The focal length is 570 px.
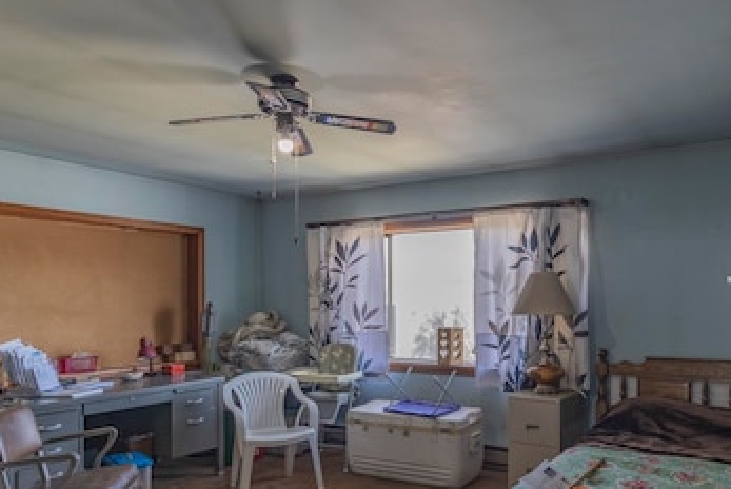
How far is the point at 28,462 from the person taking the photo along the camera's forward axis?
9.50 ft

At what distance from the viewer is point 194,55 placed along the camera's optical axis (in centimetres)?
260

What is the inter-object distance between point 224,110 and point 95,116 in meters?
0.76

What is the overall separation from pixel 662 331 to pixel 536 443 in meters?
1.16

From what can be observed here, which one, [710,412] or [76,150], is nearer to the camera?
[710,412]

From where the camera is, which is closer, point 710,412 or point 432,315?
point 710,412

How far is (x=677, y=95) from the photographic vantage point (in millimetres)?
2767

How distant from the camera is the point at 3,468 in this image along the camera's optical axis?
289 centimetres

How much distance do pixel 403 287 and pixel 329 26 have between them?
303 cm

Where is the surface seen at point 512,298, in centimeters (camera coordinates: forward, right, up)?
(421, 115, -42)

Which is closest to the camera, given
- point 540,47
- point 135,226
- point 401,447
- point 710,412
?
point 540,47

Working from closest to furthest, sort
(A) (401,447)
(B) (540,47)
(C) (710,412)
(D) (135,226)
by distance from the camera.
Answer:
1. (B) (540,47)
2. (C) (710,412)
3. (A) (401,447)
4. (D) (135,226)

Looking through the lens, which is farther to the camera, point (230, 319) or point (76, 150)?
point (230, 319)

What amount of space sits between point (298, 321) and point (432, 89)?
3337mm

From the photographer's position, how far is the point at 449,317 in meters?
4.71

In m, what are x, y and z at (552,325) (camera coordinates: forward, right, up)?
(3.94, 1.39, -0.60)

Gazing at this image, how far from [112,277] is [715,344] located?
4617mm

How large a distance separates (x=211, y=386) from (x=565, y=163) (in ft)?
10.6

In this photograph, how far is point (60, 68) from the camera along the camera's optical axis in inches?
112

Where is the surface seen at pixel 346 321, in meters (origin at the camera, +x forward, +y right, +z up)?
(5.10, -0.14, -0.70)

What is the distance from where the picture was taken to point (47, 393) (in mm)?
3913

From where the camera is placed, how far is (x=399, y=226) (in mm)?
5024

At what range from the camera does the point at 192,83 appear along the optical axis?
115 inches
